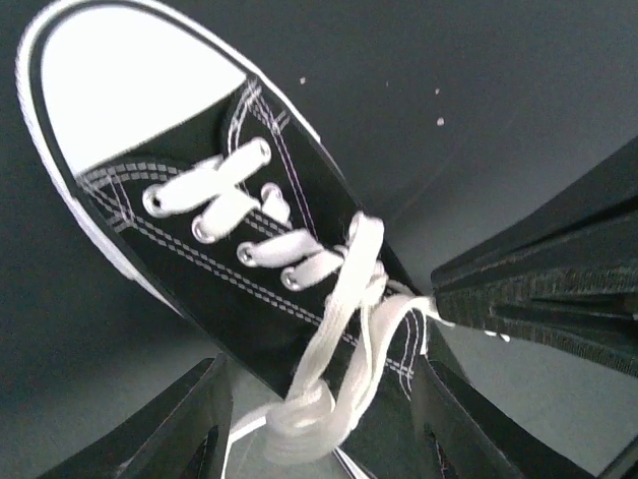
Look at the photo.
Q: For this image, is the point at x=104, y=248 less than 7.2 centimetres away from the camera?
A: no
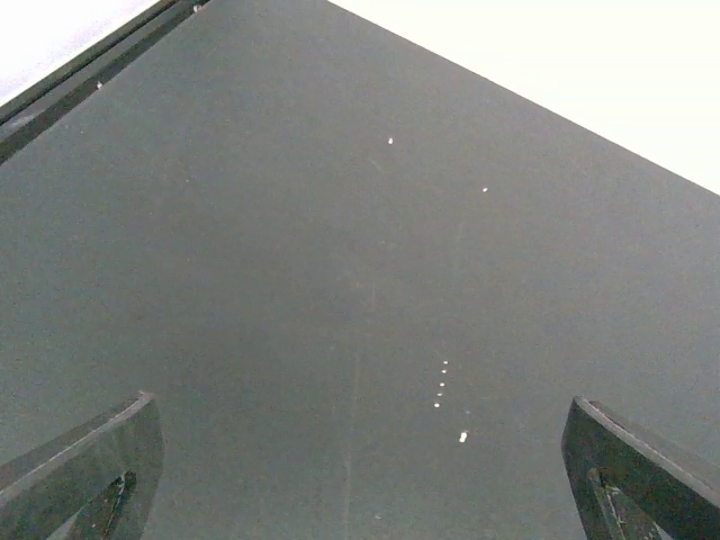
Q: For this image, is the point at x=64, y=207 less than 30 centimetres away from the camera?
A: yes
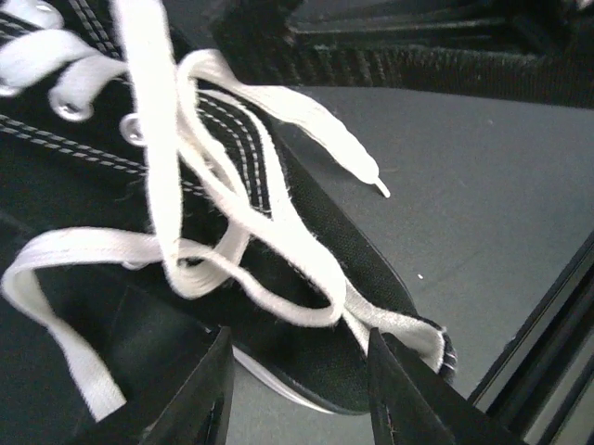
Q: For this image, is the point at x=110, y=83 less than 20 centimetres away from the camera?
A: yes
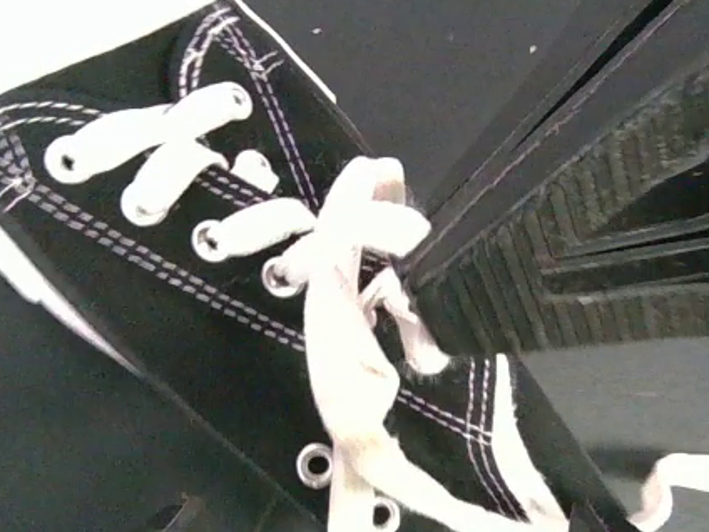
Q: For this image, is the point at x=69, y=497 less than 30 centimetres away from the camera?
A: yes
